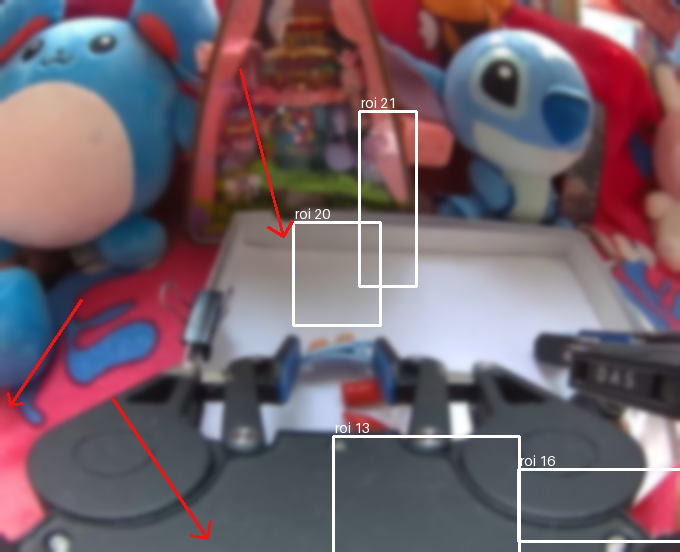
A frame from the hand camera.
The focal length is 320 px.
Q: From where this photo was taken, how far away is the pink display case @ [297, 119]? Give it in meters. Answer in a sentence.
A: The camera's distance to the pink display case @ [297, 119] comes out to 0.193 m.
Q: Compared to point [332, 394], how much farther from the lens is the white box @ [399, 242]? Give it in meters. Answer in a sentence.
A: The range offset of the white box @ [399, 242] beyond point [332, 394] is 0.074 m.
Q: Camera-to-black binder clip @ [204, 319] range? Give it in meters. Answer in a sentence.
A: The black binder clip @ [204, 319] has a depth from the camera of 0.146 m.
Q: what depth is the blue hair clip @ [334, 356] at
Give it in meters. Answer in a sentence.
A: Looking through the camera, the blue hair clip @ [334, 356] is about 0.160 m away.
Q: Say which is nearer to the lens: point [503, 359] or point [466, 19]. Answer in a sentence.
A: In the depth comparison of point [503, 359] and point [466, 19], the closer one is point [503, 359].
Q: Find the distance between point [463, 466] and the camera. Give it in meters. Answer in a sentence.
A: The depth of point [463, 466] is 0.049 m.
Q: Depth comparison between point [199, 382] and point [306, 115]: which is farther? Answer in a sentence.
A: Given point [199, 382] and point [306, 115], the farther one from the lens is point [306, 115].
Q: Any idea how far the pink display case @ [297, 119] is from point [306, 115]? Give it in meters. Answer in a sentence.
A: The distance separating the pink display case @ [297, 119] and point [306, 115] is roughly 0.006 m.
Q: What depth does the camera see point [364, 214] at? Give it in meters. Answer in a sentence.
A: The camera depth at point [364, 214] is 0.219 m.
